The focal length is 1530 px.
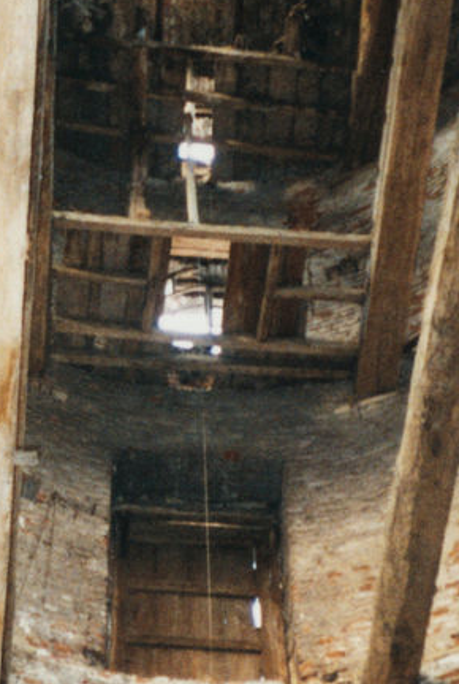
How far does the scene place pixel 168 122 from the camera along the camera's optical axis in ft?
39.2

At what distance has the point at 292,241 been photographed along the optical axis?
331 inches

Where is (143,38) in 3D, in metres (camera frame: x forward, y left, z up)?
(10.00, 0.56, 1.94)

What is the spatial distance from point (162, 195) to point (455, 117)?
7.26ft

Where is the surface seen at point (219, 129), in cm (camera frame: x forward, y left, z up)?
(1177, 8, 161)

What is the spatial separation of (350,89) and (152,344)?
9.78 feet

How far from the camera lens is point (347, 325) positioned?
1022 centimetres

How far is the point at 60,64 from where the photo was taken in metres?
11.6

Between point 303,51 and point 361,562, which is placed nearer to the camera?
point 361,562

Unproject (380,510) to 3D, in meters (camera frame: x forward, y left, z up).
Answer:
(8.14, -0.80, -0.89)

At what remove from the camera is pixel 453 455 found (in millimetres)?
6127

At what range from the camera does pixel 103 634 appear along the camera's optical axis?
7.60 m

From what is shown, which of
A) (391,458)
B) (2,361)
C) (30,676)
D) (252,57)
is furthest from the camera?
(252,57)

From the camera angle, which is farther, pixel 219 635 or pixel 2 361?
pixel 219 635

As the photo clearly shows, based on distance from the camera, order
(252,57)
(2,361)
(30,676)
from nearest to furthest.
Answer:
1. (2,361)
2. (30,676)
3. (252,57)

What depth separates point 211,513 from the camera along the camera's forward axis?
8775mm

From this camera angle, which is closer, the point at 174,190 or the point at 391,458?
the point at 391,458

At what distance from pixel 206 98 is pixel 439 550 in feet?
18.9

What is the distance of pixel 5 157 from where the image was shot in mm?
3406

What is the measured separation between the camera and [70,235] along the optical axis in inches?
402

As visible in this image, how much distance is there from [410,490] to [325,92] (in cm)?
605

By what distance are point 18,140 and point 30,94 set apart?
0.10 m

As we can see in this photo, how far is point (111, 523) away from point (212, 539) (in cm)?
59
